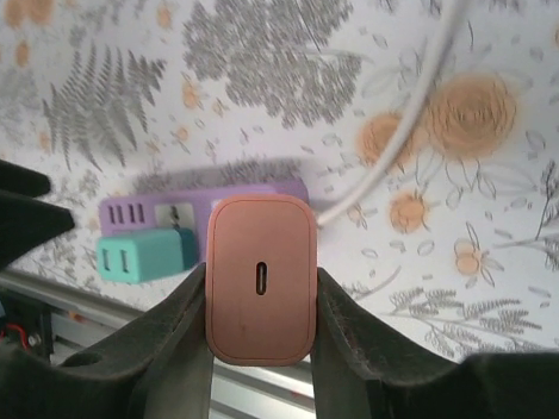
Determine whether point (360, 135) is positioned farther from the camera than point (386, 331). Yes.
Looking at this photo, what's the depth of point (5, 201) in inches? 10.2 inches.
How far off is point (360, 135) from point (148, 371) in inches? 8.1 inches.
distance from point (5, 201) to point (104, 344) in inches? 8.5 inches.
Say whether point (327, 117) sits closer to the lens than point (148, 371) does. No.
